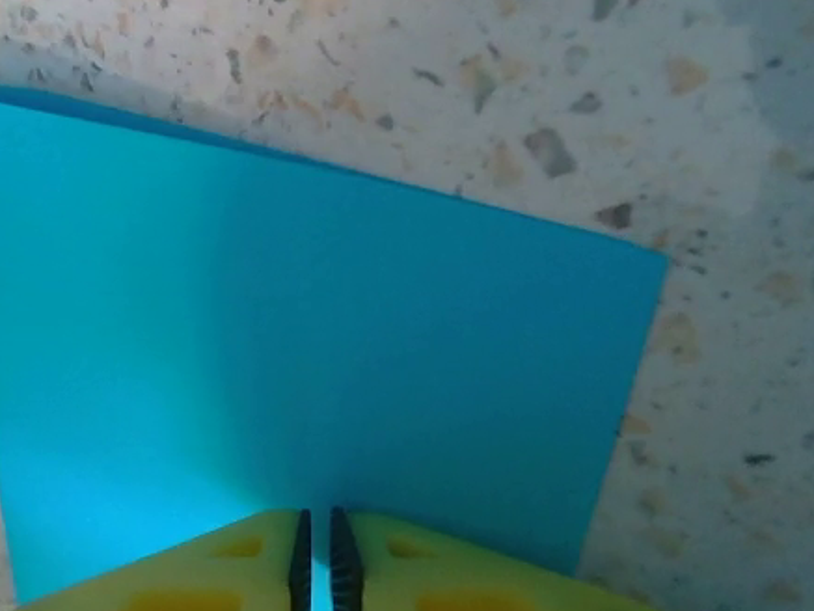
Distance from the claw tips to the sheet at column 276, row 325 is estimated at 3.1 cm.
